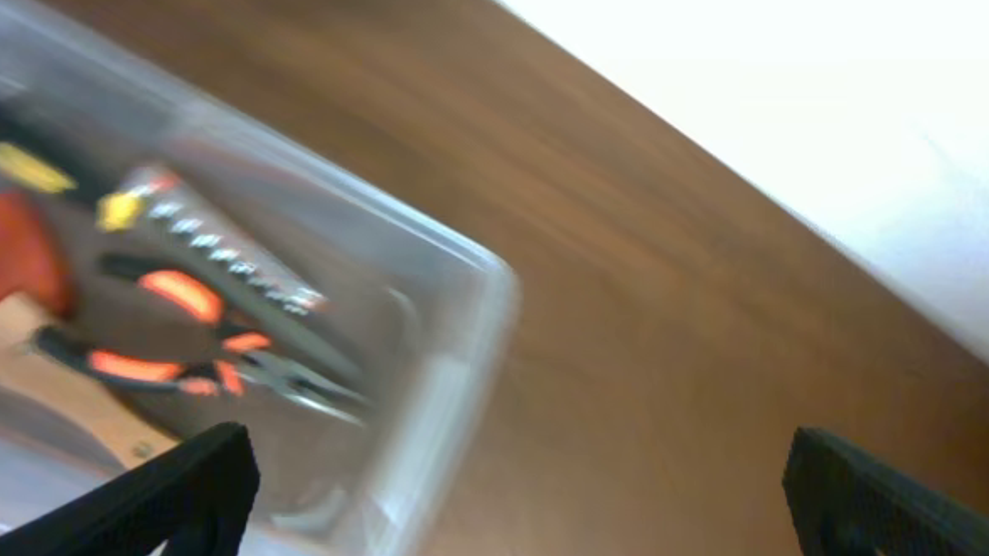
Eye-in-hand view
From the end effector fingertips to the pliers @ <142, 366> it is 28.3 cm.
